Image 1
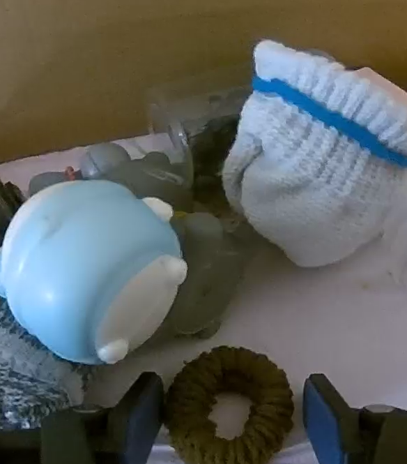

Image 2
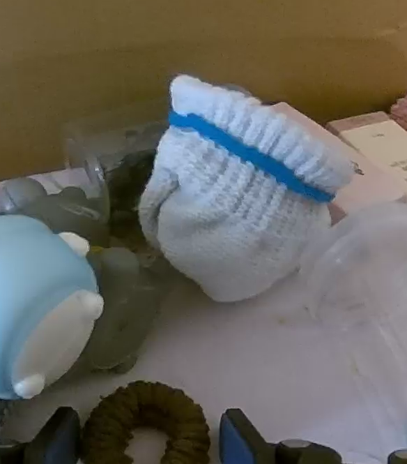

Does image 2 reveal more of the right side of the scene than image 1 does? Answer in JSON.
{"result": "yes"}
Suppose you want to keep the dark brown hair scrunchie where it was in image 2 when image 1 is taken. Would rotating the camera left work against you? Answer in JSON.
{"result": "yes"}
